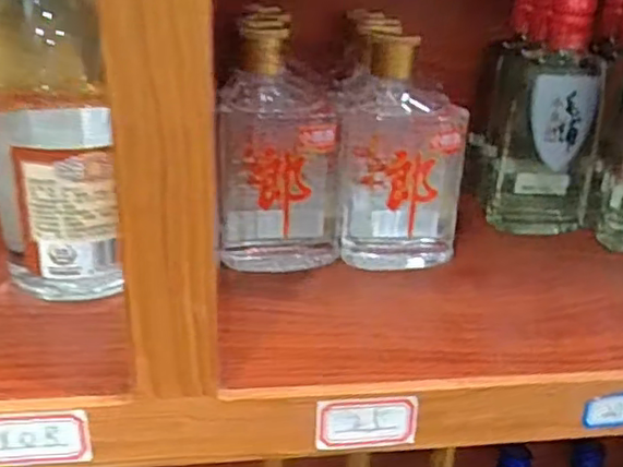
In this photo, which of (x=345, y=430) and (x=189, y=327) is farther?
(x=345, y=430)

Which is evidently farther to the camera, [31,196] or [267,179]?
[267,179]

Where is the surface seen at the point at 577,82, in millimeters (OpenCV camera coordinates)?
(162, -92, 404)

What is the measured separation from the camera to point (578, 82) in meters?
0.404

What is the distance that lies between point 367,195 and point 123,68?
206 mm

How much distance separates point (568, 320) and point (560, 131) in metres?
0.130

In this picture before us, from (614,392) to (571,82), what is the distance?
19.4 cm

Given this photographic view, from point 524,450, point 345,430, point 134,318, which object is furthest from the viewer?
point 524,450

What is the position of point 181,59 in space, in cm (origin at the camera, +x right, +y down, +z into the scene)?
(-4.2, -5.7, 22.3)

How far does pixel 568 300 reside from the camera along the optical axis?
0.363 meters

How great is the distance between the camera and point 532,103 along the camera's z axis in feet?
1.347

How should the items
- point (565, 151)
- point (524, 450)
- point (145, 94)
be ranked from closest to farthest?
point (145, 94) < point (565, 151) < point (524, 450)

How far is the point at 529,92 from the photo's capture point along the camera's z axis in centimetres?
41.0

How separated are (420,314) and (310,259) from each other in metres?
0.078

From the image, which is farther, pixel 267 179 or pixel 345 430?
pixel 267 179

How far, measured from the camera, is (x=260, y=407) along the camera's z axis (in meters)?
0.282

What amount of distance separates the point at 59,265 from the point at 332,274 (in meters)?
0.144

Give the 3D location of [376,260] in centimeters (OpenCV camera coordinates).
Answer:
(3.8, 1.5, 38.9)

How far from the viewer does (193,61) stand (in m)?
0.224

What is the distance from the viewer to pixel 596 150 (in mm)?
432

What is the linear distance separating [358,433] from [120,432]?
0.321 feet

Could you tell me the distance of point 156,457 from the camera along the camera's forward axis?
282 millimetres

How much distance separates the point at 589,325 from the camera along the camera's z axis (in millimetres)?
338
